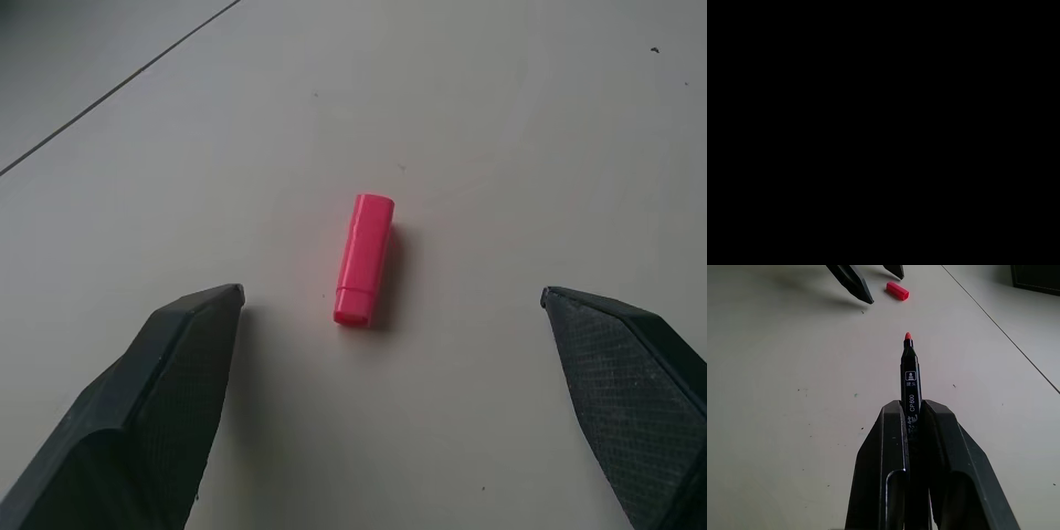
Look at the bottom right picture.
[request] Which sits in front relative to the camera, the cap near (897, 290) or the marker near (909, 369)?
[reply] marker
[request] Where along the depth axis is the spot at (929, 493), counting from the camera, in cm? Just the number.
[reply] 7.0
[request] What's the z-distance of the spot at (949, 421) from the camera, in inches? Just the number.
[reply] 2.8
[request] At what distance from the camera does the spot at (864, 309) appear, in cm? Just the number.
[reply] 27.8
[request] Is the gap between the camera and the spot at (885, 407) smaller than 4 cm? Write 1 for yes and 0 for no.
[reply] 0
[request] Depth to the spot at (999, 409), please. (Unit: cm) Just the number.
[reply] 20.8
